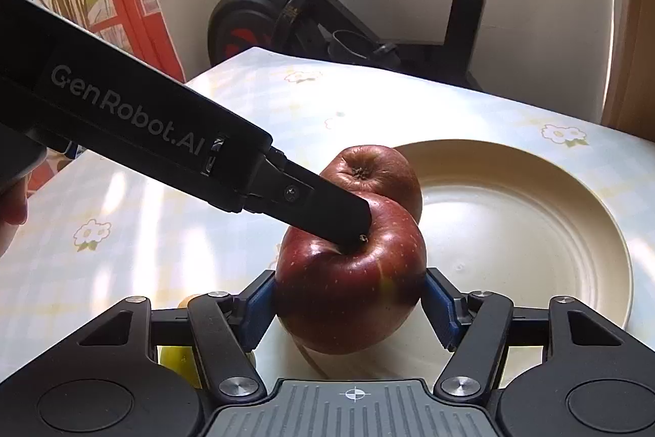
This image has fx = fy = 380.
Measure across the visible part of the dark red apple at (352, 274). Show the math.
Real size ≈ 5.4 cm
Edge pixels: (277, 314), (422, 238)
Size in pixels = sqrt((422 - 277)^2 + (314 - 238)^2) = 164 px
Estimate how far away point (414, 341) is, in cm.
17.9
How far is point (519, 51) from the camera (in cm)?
88.5
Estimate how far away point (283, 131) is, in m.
0.356
